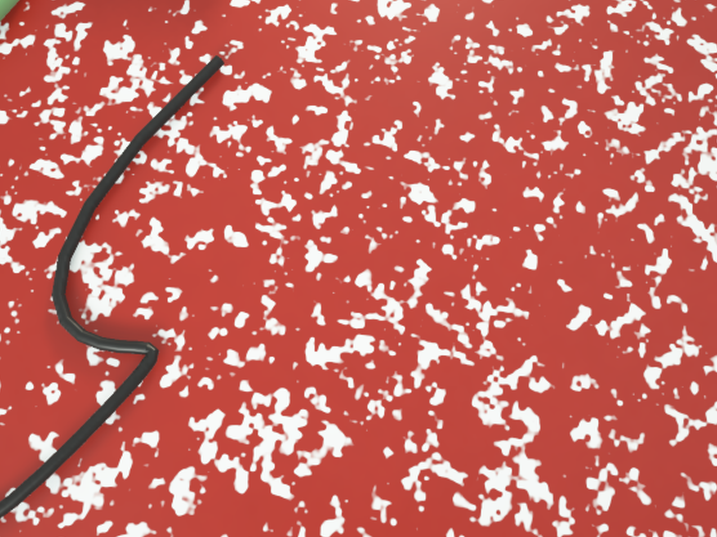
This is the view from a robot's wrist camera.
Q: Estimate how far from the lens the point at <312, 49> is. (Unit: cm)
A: 26.7 cm
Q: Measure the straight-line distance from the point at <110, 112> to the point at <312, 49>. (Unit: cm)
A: 7.8 cm
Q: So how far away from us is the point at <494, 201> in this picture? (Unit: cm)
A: 25.0 cm
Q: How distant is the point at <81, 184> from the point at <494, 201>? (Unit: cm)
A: 14.5 cm
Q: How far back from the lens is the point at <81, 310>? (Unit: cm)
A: 23.5 cm
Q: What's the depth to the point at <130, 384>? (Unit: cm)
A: 22.4 cm
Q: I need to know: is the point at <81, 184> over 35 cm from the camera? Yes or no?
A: no
